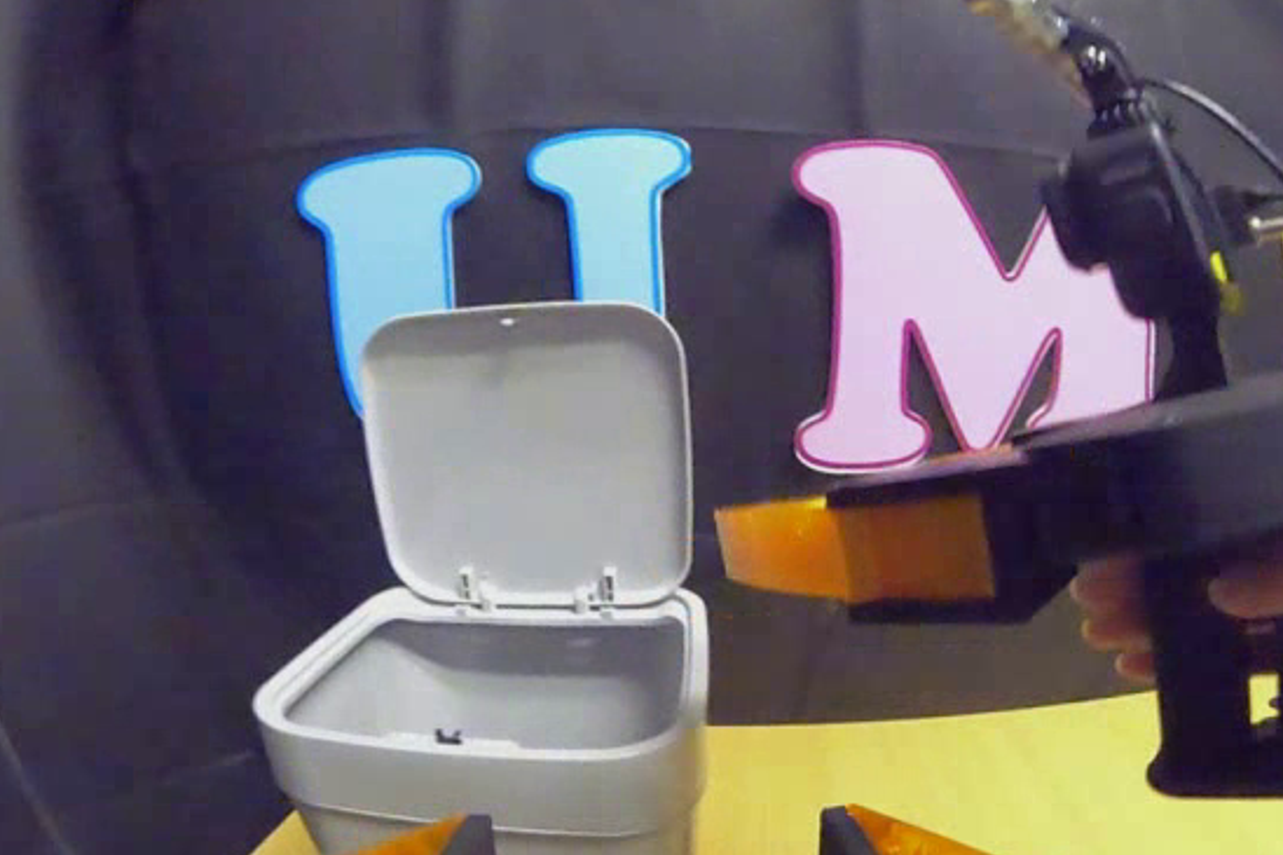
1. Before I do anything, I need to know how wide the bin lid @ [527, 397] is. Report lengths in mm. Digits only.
196
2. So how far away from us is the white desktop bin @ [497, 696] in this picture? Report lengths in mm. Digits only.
485
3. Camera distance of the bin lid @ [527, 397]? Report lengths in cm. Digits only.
42.1
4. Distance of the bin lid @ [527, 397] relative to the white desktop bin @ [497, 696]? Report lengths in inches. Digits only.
9.3
